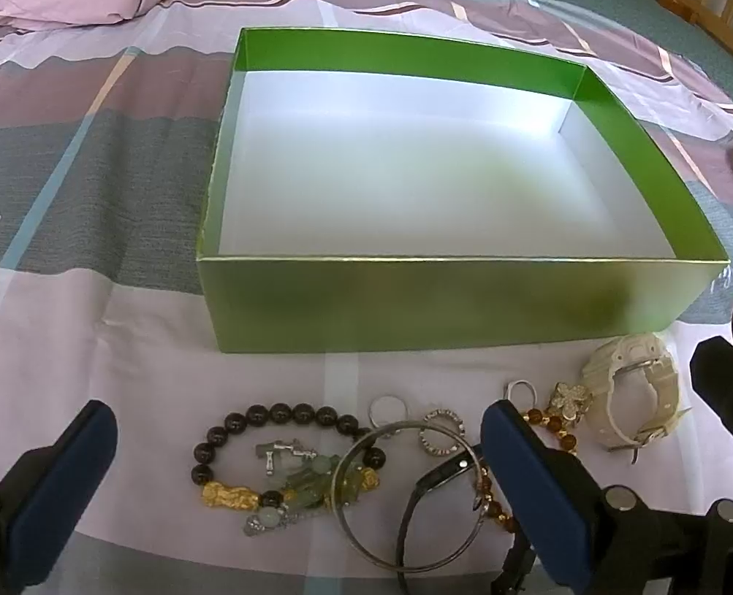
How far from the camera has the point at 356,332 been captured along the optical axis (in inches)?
7.69

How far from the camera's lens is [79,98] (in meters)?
0.298

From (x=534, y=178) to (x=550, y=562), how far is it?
11.26 inches

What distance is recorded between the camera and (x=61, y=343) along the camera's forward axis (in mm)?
184

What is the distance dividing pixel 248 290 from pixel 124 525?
11.2cm

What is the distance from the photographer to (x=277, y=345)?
19.7 cm

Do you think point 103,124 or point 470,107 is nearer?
point 103,124

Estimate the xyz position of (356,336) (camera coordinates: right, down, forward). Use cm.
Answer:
(-0.4, 1.7, 19.8)

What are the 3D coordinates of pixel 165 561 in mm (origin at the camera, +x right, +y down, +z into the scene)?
(-75, 107, 144)

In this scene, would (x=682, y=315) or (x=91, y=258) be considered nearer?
(x=91, y=258)

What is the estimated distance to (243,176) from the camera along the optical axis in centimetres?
26.6

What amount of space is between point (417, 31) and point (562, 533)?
1.597ft

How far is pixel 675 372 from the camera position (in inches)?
8.04

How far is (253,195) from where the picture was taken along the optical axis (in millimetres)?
259

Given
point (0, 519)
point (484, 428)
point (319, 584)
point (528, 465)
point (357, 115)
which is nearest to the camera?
point (0, 519)

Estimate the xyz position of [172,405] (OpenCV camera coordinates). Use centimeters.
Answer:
(-8.4, 4.9, 18.2)

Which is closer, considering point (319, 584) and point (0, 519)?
point (0, 519)

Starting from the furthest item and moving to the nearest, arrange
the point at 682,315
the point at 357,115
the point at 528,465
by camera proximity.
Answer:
the point at 357,115, the point at 682,315, the point at 528,465

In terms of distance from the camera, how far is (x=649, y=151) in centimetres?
24.7

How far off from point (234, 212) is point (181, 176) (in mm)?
50

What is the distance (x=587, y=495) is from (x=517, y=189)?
25.7 cm

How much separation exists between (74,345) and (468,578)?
0.210m

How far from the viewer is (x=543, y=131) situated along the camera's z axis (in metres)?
0.347
